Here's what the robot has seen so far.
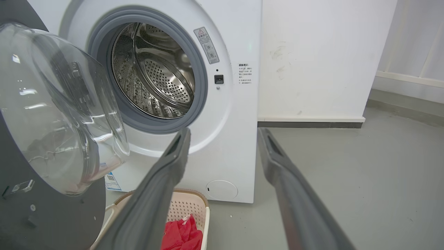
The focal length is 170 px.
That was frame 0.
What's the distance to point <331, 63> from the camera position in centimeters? 89 cm
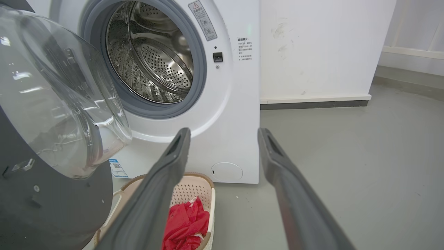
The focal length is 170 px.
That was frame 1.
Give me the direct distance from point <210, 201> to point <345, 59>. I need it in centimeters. 98 cm
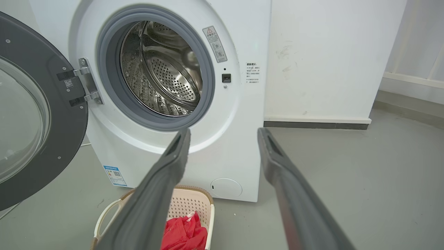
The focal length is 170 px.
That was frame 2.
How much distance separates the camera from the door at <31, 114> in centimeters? 40 cm
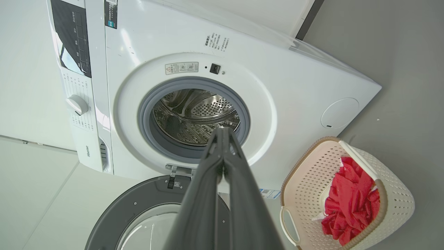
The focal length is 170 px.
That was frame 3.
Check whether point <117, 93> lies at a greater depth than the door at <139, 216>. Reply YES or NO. NO
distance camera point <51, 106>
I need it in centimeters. 121 cm
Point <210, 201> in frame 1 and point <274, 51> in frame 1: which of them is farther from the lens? Point <274, 51> in frame 1
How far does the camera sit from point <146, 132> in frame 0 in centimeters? 55 cm
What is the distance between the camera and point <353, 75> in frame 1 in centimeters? 93 cm
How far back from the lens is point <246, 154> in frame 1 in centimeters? 55 cm
